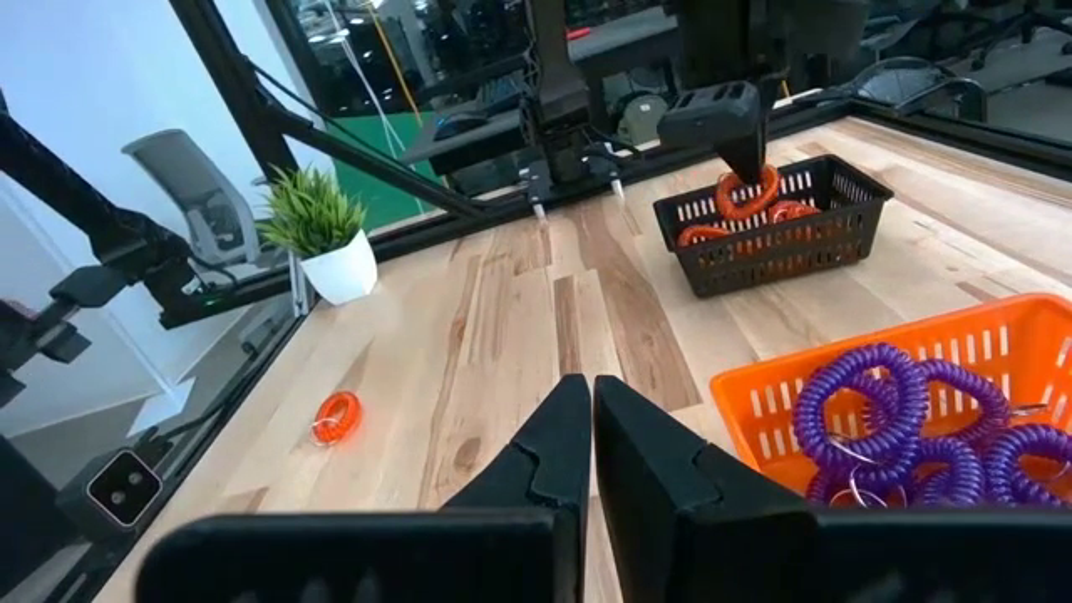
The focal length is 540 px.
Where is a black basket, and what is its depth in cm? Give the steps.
Position in the image: (773, 252)
Edge pixels: (672, 251), (891, 196)
Size in the image = √((891 - 672)² + (251 - 196)²) = 226 px
Actual size ≈ 15.1 cm
Depth = focal length × actual size / size in the image = 540 × 15.1 / 226 = 36.1 cm
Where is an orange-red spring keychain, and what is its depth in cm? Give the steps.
Position in the image: (337, 421)
Edge pixels: (314, 440), (356, 399)
Size in the image = √((356 - 314)² + (440 - 399)²) = 59 px
Actual size ≈ 4.4 cm
Depth = focal length × actual size / size in the image = 540 × 4.4 / 59 = 40.3 cm
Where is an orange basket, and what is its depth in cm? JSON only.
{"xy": [1007, 337], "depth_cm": 24.3}
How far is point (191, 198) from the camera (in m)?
2.943
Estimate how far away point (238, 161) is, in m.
3.433
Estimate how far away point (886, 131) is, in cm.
61.1
